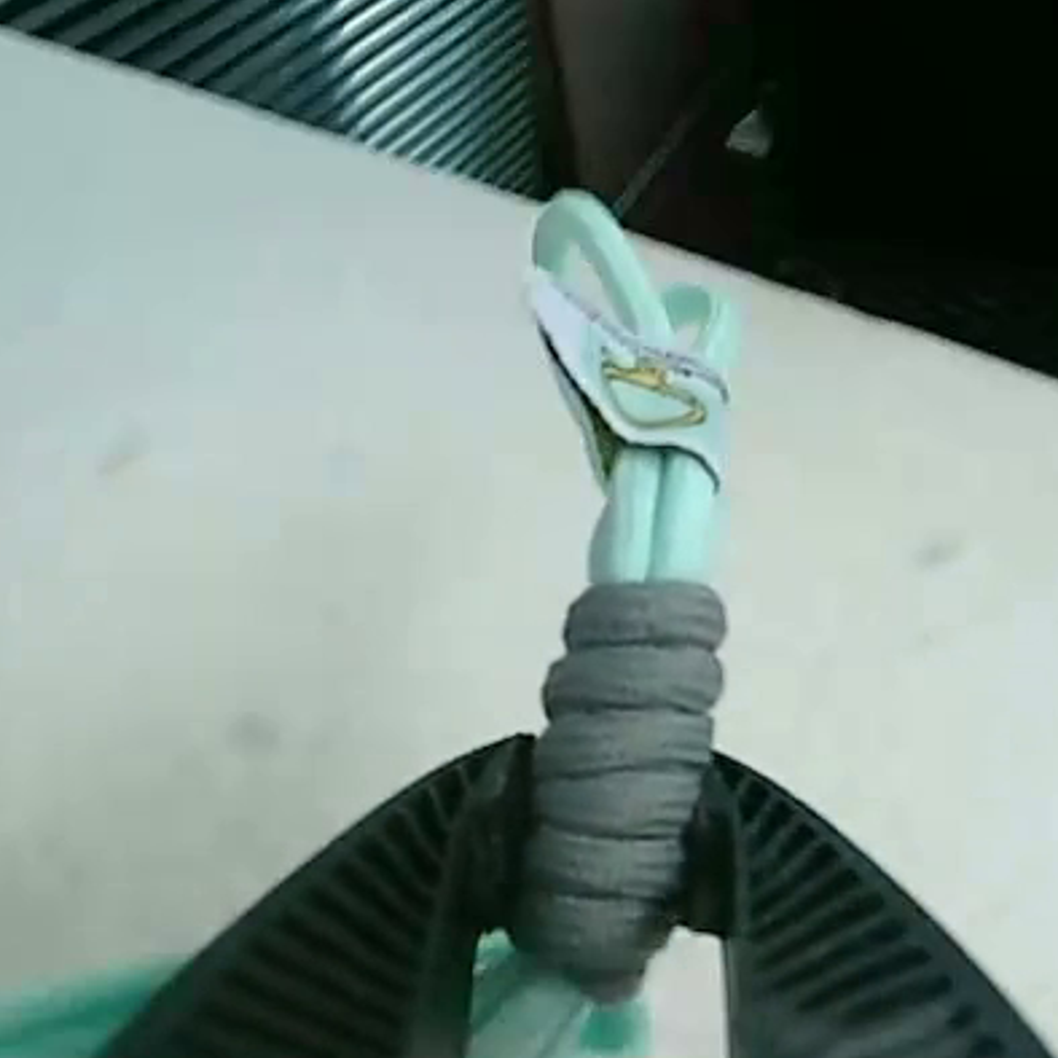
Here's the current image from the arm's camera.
**Give me a length estimate for the grey knot seen at (627, 745). Reply in plain English.**
The estimate for the length of the grey knot seen at (627, 745) is 4.4 centimeters.

**width of the grey knot seen at (627, 745)? Reply in plain English.**
The span of the grey knot seen at (627, 745) from edge to edge is 1.8 centimeters.

**the depth at the grey knot seen at (627, 745)? Reply in plain English.**
Along the camera's viewing axis, the grey knot seen at (627, 745) is 13.0 centimeters out.

